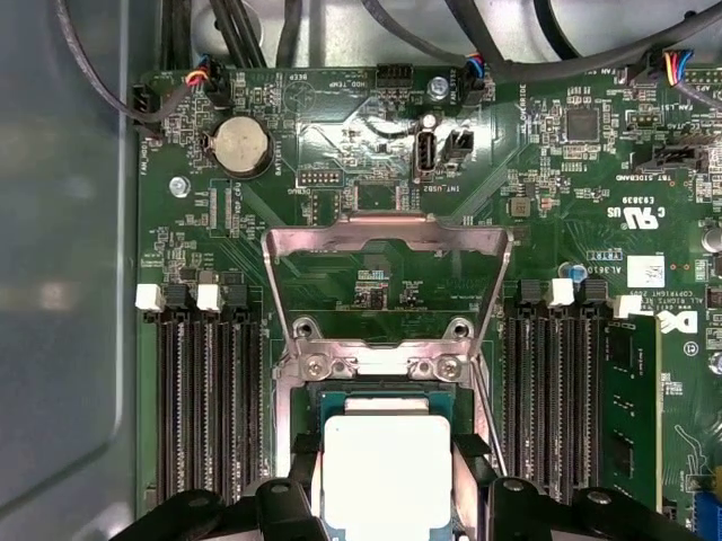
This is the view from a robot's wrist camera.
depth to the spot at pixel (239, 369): 6.3 inches
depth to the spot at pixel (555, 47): 6.5 inches
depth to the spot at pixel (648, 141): 6.3 inches
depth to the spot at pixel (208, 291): 5.7 inches
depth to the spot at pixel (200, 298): 5.7 inches
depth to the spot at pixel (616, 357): 5.7 inches
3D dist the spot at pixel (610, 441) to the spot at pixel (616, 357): 1.1 inches
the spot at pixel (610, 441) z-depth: 5.8 inches
